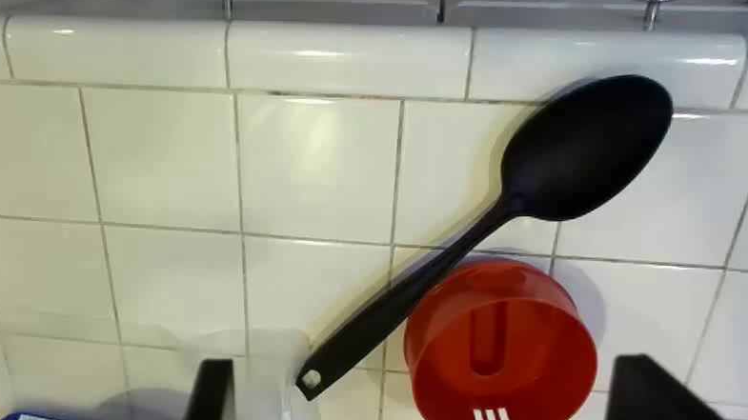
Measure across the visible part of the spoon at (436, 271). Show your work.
Physical span ≈ 33.1 cm
Edges: (299, 390), (657, 82)
Span in the image = √((657 − 299)² + (390 − 82)²) = 472 px
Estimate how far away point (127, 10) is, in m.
0.475
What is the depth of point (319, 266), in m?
0.523
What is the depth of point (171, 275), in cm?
55.2
